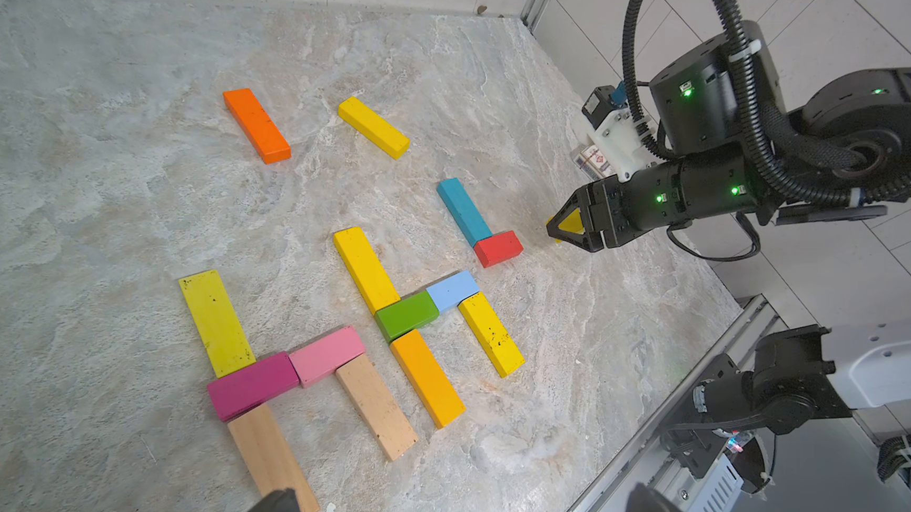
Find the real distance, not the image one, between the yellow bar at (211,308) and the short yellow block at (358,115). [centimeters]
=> 27.8 centimeters.
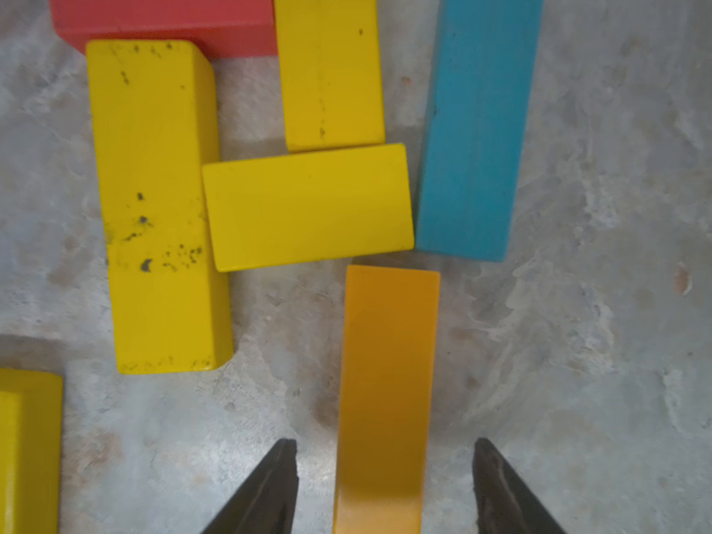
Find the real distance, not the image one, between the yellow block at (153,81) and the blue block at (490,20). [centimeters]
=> 10.3 centimeters.
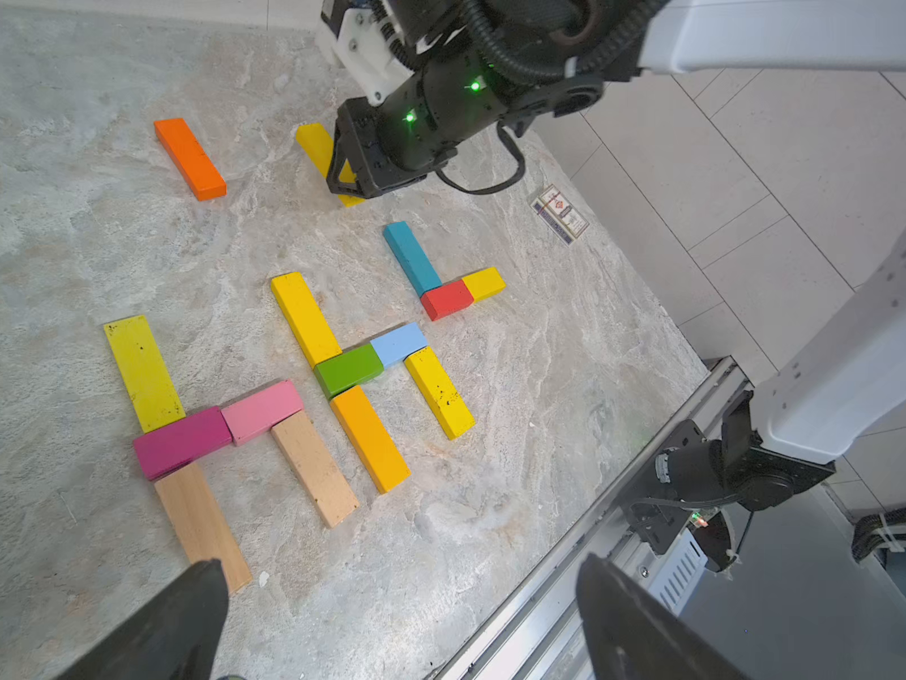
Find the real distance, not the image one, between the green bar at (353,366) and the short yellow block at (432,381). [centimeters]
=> 8.2 centimeters.
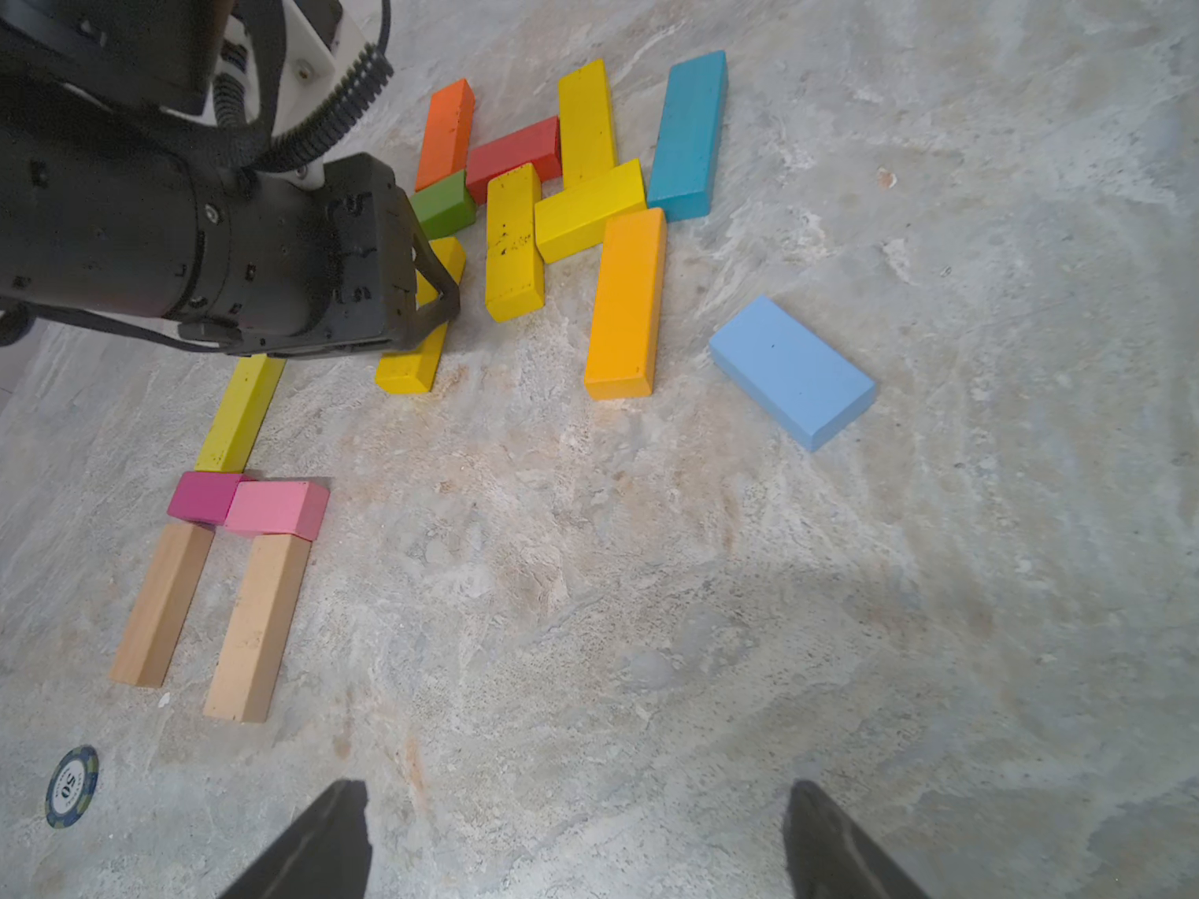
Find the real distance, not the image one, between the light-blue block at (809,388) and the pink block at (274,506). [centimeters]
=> 28.1 centimeters.
